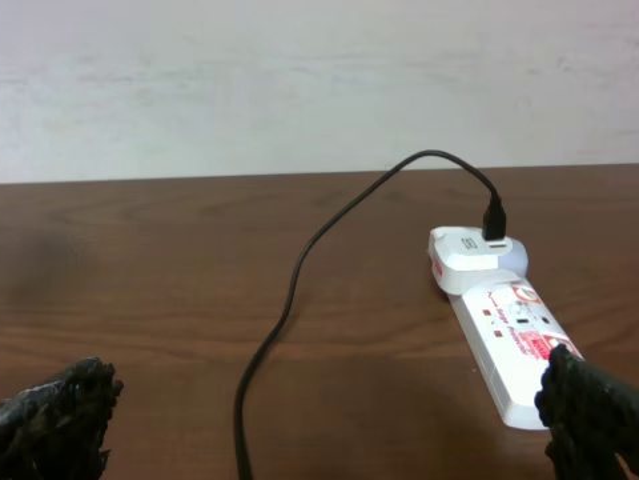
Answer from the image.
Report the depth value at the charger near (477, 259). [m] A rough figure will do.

0.33

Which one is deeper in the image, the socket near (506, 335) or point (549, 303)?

point (549, 303)

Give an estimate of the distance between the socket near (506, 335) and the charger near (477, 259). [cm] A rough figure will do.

6

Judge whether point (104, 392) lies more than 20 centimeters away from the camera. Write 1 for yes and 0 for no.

0

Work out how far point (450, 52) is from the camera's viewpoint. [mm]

537

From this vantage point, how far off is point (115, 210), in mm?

541

